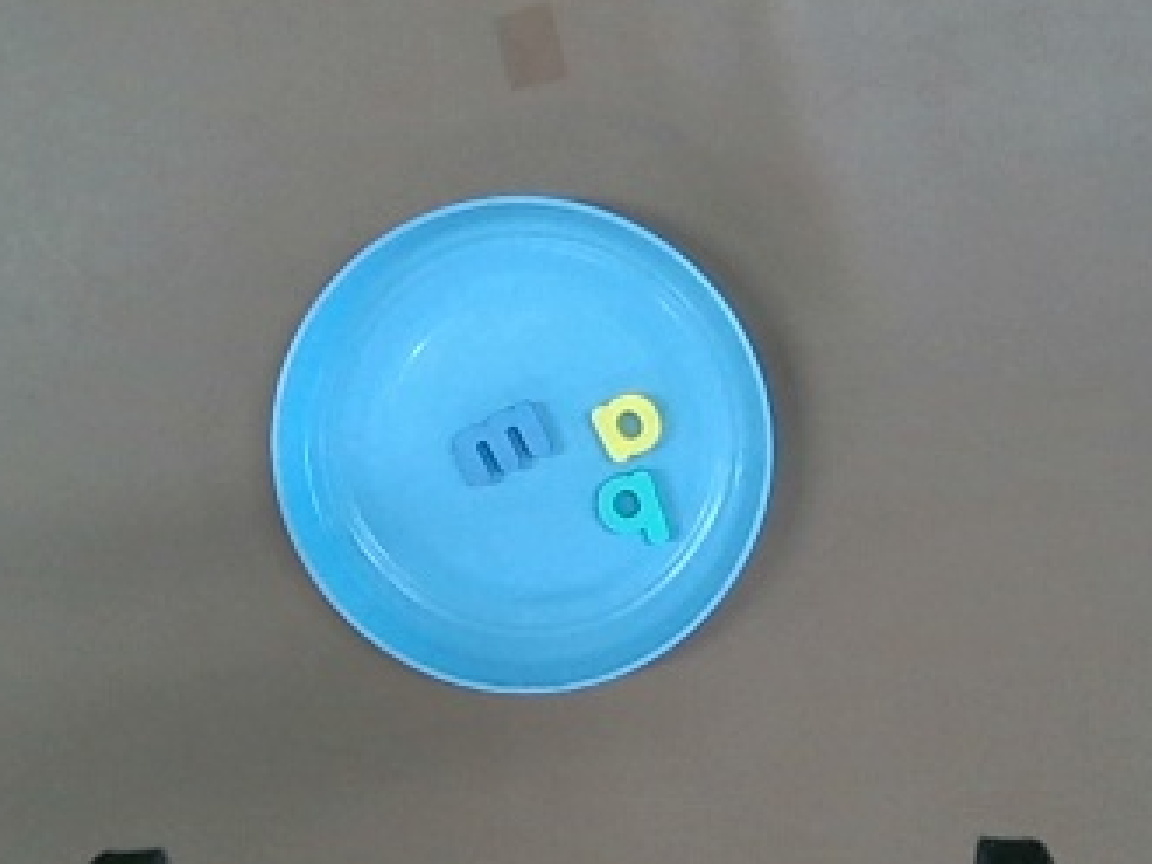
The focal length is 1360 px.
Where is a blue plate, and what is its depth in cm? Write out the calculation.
Pixel: (526, 404)
Opposite edges: (274, 444), (772, 444)
Apparent span = 772 - 274 = 498 px
Physical span: about 19.7 cm
Distance = focal length * physical span / apparent span = 1360 * 19.7 / 498 = 53.8 cm
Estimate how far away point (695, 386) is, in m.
0.547
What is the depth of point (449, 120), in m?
0.546
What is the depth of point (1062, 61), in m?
0.536
